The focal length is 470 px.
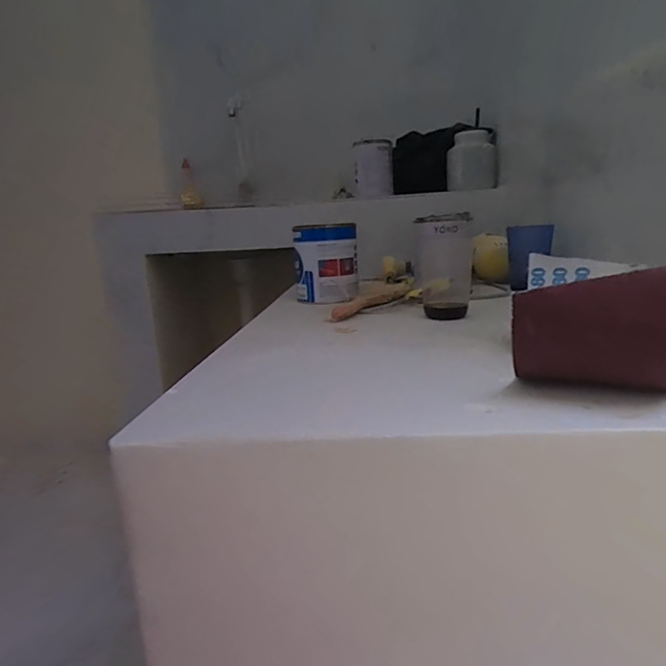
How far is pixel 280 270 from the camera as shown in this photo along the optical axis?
1.206 m

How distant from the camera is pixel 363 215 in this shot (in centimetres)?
100.0

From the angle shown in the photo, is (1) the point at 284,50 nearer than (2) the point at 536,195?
No

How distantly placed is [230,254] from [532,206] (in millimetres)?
674

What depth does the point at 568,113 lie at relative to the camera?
2.420 ft

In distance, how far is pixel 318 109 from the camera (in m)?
1.508

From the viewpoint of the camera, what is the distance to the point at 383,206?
101.0cm

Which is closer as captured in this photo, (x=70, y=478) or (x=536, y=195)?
(x=536, y=195)

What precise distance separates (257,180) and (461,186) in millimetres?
680

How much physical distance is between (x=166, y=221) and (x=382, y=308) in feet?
2.135

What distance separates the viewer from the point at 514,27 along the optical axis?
39.42 inches

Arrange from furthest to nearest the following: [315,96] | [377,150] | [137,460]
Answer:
[315,96], [377,150], [137,460]

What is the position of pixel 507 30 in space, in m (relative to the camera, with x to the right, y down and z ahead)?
(0.379, -0.658, 1.012)

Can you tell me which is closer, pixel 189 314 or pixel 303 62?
pixel 189 314

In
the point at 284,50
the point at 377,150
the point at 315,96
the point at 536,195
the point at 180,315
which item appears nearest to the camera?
the point at 536,195

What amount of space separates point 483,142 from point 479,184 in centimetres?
9.0

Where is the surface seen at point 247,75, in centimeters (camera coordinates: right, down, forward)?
(-23.0, -69.4, 125.1)

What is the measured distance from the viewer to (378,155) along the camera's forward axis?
3.517ft

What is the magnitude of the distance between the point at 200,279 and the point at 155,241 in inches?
5.25

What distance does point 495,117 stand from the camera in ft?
3.570

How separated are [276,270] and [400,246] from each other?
349mm

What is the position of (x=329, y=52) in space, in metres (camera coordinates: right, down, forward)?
(-0.012, -0.858, 1.421)

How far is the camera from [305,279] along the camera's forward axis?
2.428ft
